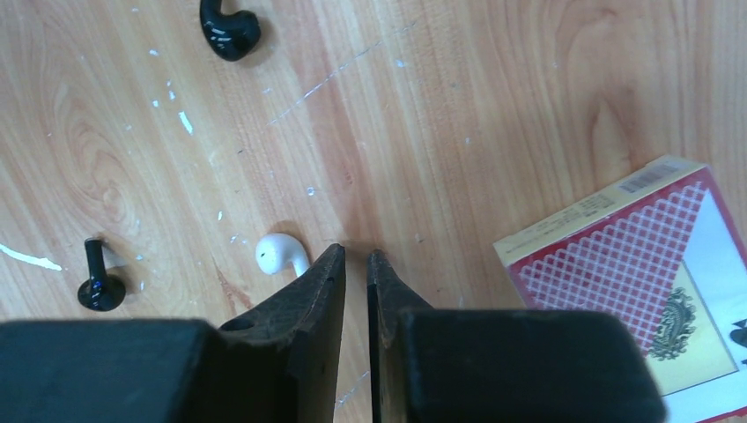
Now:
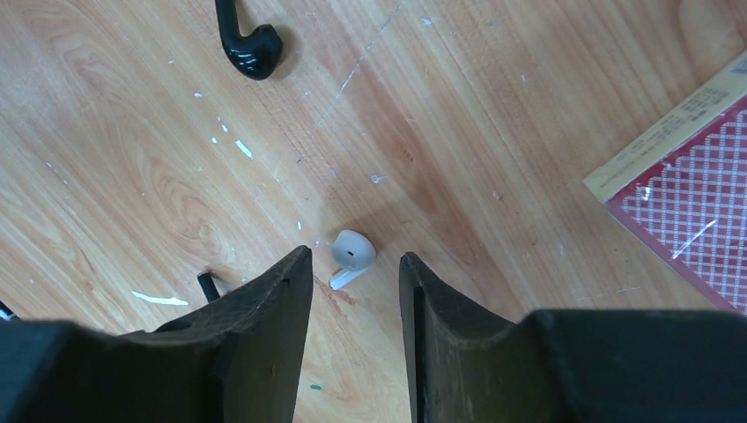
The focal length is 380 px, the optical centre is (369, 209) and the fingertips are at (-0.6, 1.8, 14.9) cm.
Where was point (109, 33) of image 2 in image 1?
out of view
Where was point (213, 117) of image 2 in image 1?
[163, 80]
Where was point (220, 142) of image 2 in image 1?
[162, 107]
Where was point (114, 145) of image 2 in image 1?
[32, 71]
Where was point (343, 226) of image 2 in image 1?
[265, 229]
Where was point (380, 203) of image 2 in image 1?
[309, 215]
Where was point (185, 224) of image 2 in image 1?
[90, 181]
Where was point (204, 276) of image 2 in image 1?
[94, 243]
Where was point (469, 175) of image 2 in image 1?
[399, 212]
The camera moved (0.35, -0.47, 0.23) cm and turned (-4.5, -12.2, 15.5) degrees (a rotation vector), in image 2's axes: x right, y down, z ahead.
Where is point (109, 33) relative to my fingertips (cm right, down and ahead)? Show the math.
In image 1: out of view, so can't triangulate
Depth ≈ 14.2 cm
Right of the camera ≈ -9.9 cm
Down from the camera ≈ -6.7 cm
From the fingertips = (right, down, depth) − fingertips = (-9.9, -6.7, 14.2) − (-0.6, 1.8, 14.9) = (-9.3, -8.5, -0.7) cm
Between the fingers? no
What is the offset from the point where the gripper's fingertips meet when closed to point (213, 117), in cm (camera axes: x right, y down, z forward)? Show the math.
In image 1: (163, 80)
Lens distortion: small, but there's too little parallax to triangulate reliably
Depth ≈ 14.8 cm
Right of the camera = (x − centre x) × depth ÷ focal length = (213 − 369) × 14.8 ÷ 380 = -6.1 cm
Down from the camera = (y − centre y) × depth ÷ focal length = (117 − 209) × 14.8 ÷ 380 = -3.6 cm
From the fingertips = (right, down, depth) − fingertips = (-6.1, -3.6, 14.8) − (-0.6, 1.8, 14.9) = (-5.5, -5.4, -0.1) cm
Between the fingers? no
